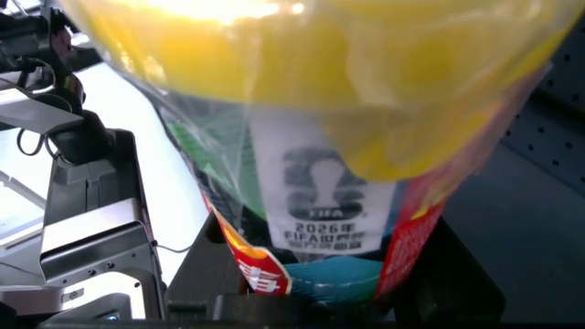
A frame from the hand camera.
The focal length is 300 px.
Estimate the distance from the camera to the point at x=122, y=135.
59.2 cm
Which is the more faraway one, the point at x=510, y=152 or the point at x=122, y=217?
the point at x=122, y=217
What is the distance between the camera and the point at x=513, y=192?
28.5 cm
